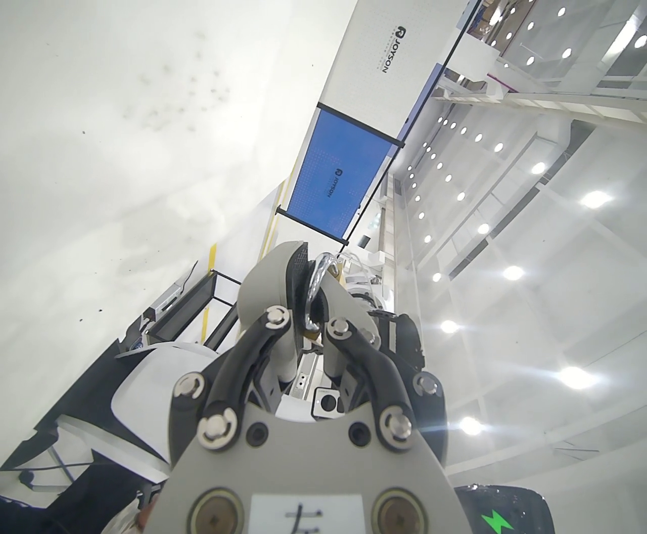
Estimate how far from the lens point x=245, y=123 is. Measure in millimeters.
297

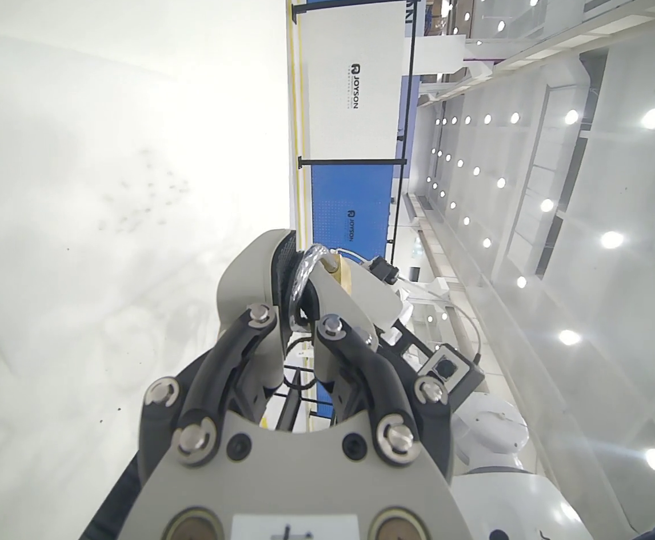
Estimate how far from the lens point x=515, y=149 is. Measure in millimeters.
8790

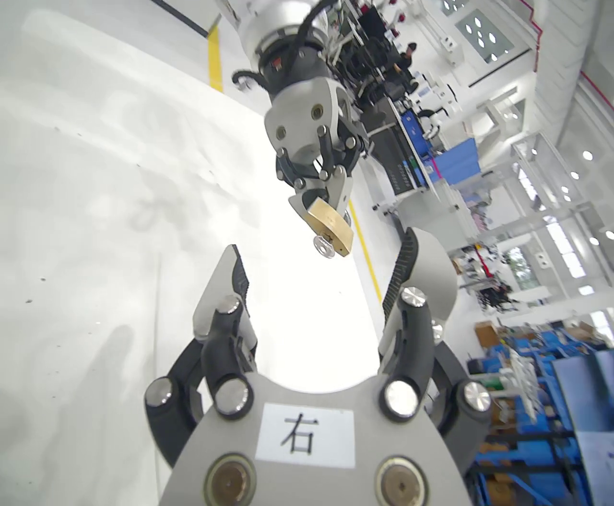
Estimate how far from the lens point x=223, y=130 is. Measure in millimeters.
406

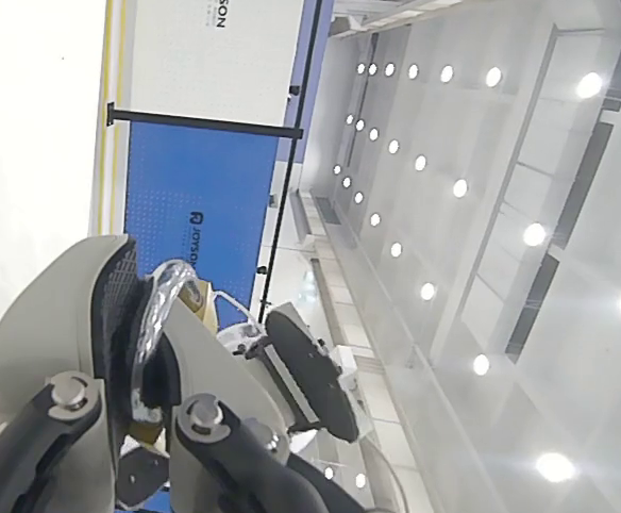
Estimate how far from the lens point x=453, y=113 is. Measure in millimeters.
12012

